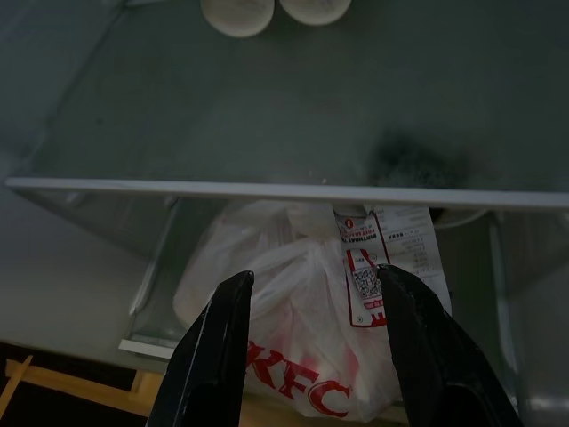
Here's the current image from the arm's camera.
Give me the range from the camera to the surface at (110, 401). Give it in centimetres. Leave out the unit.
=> 76.0
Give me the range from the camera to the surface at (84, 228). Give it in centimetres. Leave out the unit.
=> 40.8
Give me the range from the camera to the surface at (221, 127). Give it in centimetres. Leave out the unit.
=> 29.0
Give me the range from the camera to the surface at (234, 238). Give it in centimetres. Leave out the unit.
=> 31.0
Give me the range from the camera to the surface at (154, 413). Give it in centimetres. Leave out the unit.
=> 6.4
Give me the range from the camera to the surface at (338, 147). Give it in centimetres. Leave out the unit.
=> 25.2
